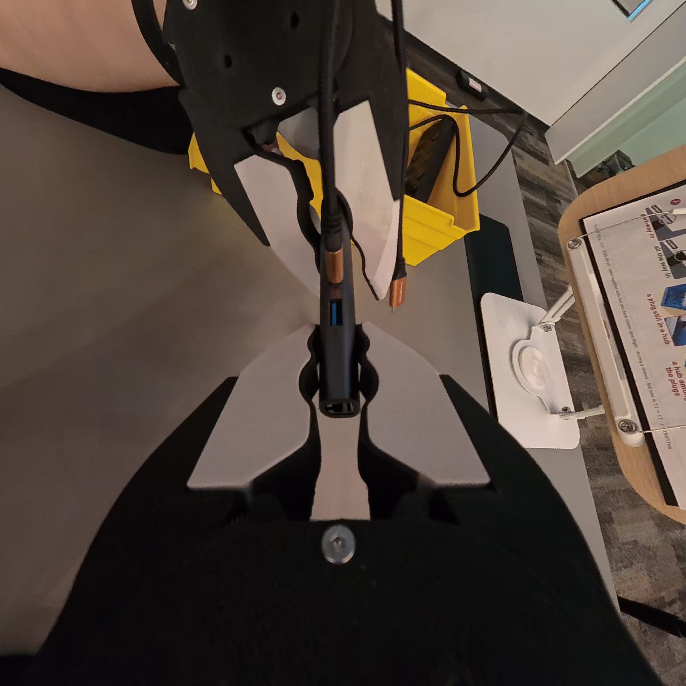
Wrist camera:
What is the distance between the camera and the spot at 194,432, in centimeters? Around 8cm.
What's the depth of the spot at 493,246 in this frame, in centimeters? Around 50cm.
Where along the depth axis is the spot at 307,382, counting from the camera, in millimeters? Around 98mm.
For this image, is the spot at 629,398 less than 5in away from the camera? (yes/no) No.
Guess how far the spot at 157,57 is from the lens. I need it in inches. Around 8in.
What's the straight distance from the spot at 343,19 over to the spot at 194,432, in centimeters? Around 15cm.
